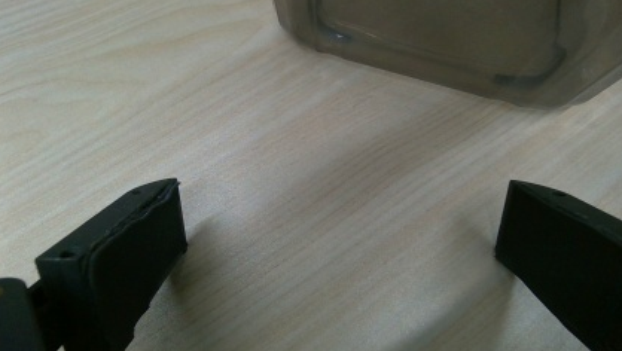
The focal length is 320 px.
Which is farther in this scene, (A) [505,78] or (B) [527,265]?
(A) [505,78]

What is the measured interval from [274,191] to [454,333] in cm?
6.9

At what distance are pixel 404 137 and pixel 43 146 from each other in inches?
5.14

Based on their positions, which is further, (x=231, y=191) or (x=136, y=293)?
(x=231, y=191)

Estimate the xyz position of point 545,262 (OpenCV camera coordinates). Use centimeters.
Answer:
(5.4, 2.0, 7.4)

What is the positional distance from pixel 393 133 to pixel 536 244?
0.059 m

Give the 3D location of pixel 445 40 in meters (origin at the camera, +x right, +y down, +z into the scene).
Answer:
(0.058, -0.058, 0.138)

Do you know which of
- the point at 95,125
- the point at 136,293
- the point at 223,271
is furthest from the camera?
the point at 95,125

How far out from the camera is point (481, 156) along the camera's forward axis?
115mm

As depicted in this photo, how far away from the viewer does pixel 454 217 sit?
0.106 metres

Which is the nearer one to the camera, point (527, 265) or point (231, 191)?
point (527, 265)

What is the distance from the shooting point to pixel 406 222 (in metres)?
0.105

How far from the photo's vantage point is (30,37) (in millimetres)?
138

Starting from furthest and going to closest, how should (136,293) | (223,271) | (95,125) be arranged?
1. (95,125)
2. (223,271)
3. (136,293)

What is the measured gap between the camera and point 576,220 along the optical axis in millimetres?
66

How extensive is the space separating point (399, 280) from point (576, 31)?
138 millimetres

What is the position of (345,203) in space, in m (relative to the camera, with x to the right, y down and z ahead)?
(0.012, 0.009, 0.108)

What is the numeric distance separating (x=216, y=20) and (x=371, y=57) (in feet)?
0.232

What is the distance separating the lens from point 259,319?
3.65 inches

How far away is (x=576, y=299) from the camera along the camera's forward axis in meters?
0.067

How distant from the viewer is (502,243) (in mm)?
94

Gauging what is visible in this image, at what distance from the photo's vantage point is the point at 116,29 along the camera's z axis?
0.141 metres

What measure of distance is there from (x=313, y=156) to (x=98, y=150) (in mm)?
77
